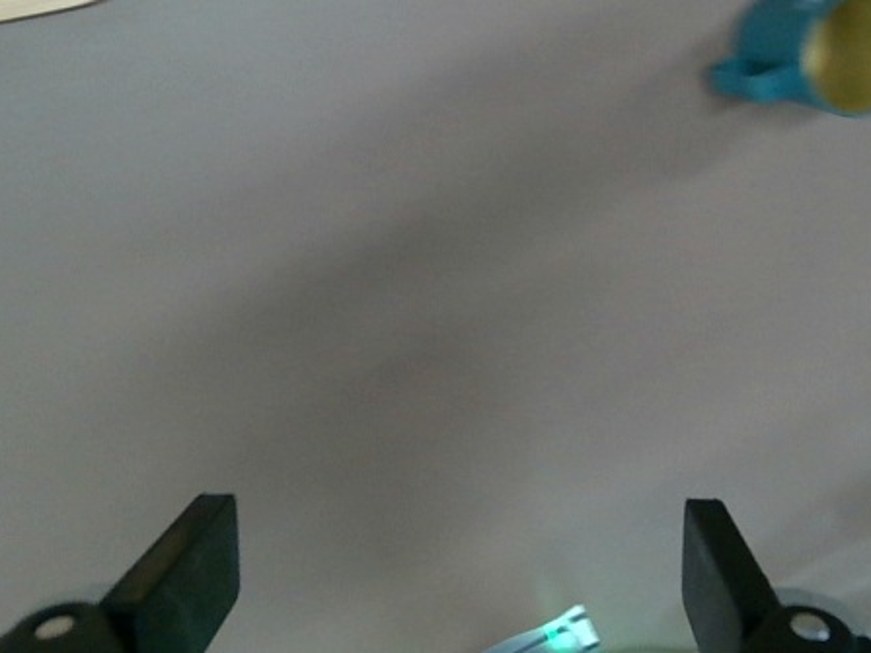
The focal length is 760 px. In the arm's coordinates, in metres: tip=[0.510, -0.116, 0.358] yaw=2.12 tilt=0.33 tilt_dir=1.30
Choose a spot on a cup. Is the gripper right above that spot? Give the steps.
Cup: pixel (784, 57)
Going straight down, the gripper lands at: (369, 153)
Error right in the image ≈ 0.257 m
Error up in the image ≈ 0.058 m
Image right, in the arm's axes = (cos(yaw), sin(yaw)) = (cos(2.12), sin(2.12)) = (-0.522, 0.853)
Image up, in the arm's axes = (-sin(yaw), cos(yaw)) = (-0.853, -0.522)
Move = error right × image right + error up × image up = 0.257 × (-0.522, 0.853) + 0.058 × (-0.853, -0.522) = (-0.184, 0.189) m
New position = tip + move = (0.510, -0.116) + (-0.184, 0.189) = (0.326, 0.073) m
Length of the move = √((-0.184)² + 0.189²) = 0.264 m
Lined up (within 0.02 m)? 0.264 ≥ 0.02, so no
